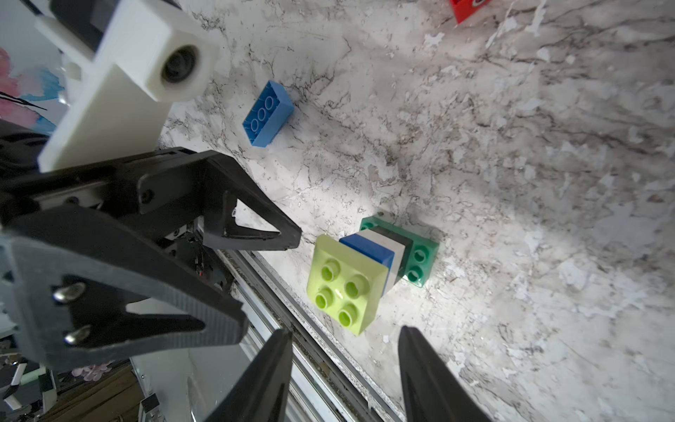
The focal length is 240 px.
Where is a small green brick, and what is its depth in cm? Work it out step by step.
Pixel: (348, 277)
Opposite edges: (327, 313), (359, 252)
Apparent size = sqrt((359 - 327)**2 + (313 - 252)**2) = 69 px
True size ~ 3.7 cm
Depth = focal length * true size / apparent size = 240 * 3.7 / 69 = 12.9 cm
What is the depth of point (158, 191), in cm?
12.0
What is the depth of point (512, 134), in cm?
15.8
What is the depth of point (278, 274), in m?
0.304
